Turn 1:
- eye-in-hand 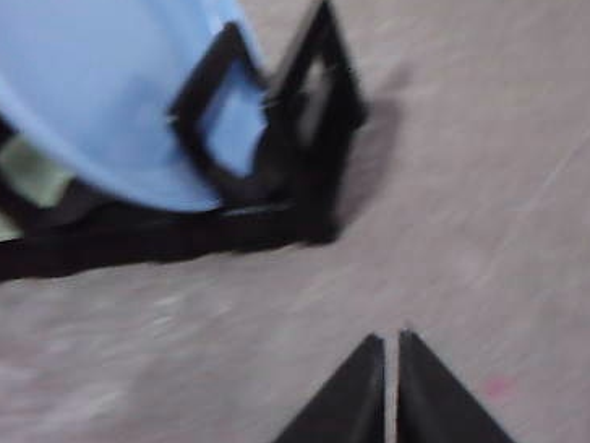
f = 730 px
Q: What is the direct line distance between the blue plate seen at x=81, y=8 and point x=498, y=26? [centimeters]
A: ~25.5 cm
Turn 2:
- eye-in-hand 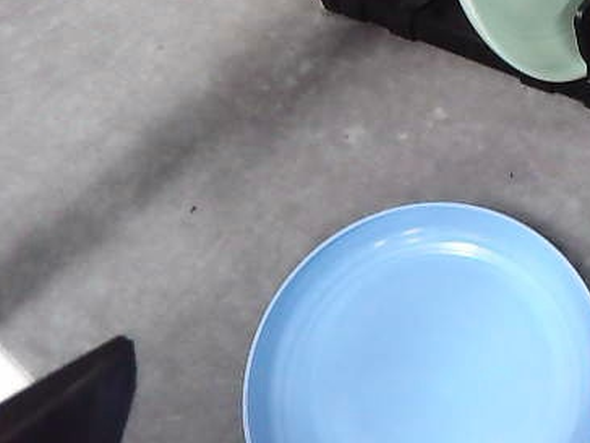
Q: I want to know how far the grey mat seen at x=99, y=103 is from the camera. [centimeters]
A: ~63.4 cm
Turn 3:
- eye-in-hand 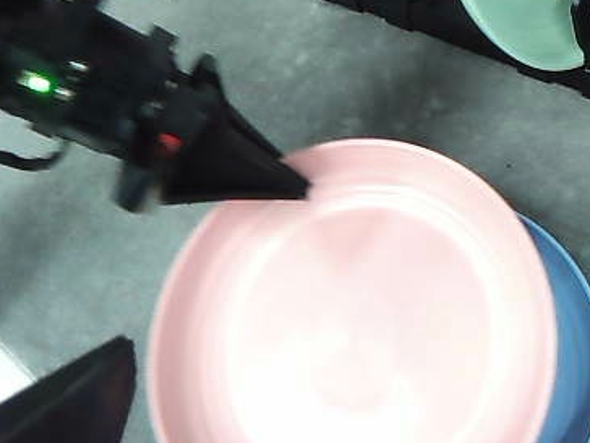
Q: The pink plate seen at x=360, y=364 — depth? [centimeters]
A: ~36.9 cm
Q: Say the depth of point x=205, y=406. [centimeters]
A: ~37.1 cm
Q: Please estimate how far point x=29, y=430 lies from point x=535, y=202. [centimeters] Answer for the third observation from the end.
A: ~22.9 cm
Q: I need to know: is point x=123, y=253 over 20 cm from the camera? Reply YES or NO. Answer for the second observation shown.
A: YES
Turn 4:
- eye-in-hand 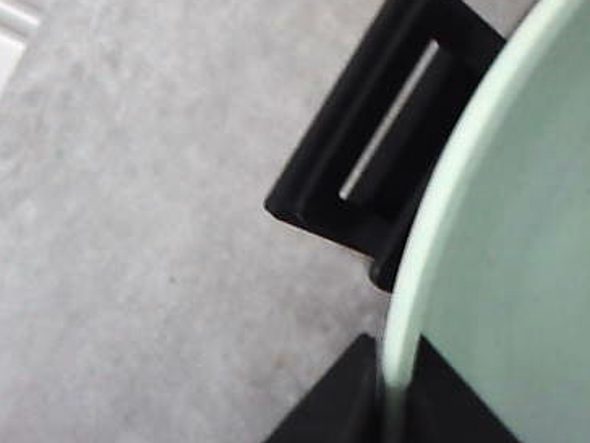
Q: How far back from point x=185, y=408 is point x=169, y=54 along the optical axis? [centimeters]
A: ~10.6 cm
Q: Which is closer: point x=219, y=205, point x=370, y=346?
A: point x=370, y=346
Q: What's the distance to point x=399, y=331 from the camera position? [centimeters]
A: ~10.2 cm
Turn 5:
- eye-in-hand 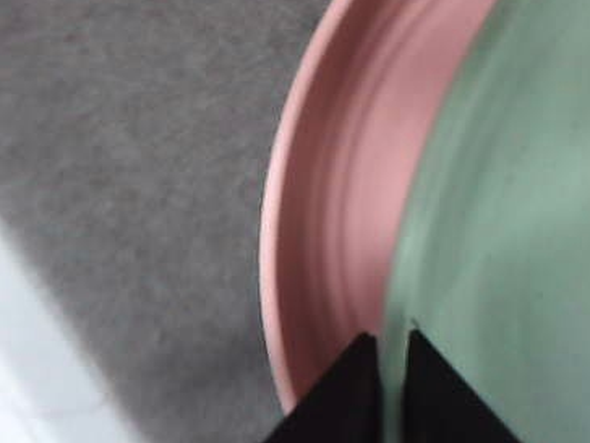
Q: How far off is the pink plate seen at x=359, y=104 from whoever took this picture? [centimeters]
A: ~16.7 cm
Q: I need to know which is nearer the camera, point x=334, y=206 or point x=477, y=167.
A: point x=477, y=167
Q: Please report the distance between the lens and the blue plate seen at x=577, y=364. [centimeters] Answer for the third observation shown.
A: ~35.7 cm
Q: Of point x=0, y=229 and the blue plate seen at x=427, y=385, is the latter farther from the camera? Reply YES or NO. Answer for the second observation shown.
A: NO
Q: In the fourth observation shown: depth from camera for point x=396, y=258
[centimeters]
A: ~26.4 cm
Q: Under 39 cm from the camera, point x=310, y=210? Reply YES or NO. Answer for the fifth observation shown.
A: YES
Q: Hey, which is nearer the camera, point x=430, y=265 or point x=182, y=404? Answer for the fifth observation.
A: point x=430, y=265
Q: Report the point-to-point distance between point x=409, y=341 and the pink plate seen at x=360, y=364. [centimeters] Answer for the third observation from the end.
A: ~2.7 cm
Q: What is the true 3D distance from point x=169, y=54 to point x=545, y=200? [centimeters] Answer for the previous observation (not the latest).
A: ~44.3 cm
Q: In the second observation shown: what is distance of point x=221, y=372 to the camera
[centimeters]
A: ~46.2 cm
